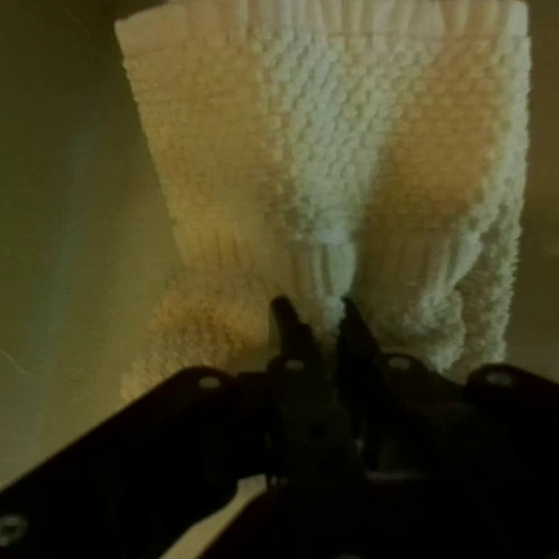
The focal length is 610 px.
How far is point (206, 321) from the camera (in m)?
0.169
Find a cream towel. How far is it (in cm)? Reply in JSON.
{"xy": [333, 100], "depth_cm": 14.7}
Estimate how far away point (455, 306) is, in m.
0.166
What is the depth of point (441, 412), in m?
0.102
